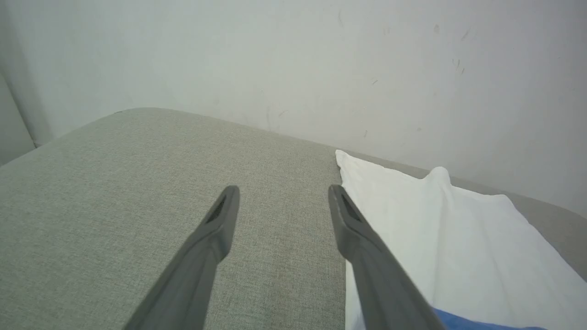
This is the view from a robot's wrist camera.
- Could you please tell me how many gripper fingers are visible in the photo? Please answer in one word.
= Two
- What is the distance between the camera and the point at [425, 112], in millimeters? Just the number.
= 563
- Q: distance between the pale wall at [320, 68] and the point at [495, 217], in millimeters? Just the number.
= 441
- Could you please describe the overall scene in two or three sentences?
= A robot's gripper reaches into view from the bottom, over a grey, fabric-textured surface. A white cloth lies on the surface towards the right, with something blue showing at the bottom edge. Behind it all is a plain, pale wall.
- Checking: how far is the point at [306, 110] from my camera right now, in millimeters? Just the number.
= 604
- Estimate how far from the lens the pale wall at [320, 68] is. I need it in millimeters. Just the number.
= 540
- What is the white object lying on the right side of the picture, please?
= It is a piece of white cloth.
